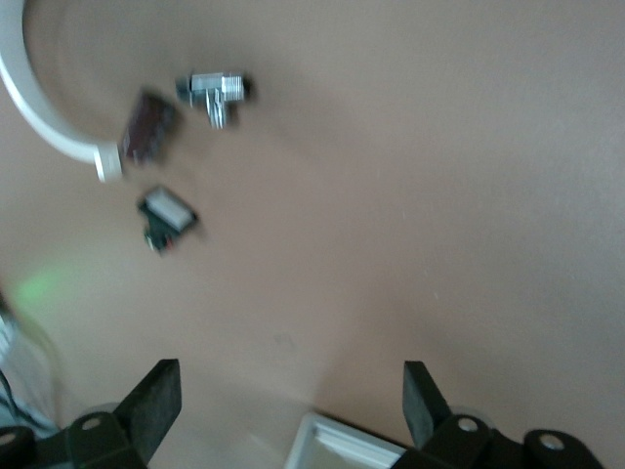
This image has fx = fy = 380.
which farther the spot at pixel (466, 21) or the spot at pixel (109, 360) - the spot at pixel (109, 360)
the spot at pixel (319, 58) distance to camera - 0.284 m
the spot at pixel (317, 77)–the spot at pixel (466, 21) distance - 0.109 m
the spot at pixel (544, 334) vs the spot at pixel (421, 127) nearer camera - the spot at pixel (421, 127)
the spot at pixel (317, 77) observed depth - 0.290 m
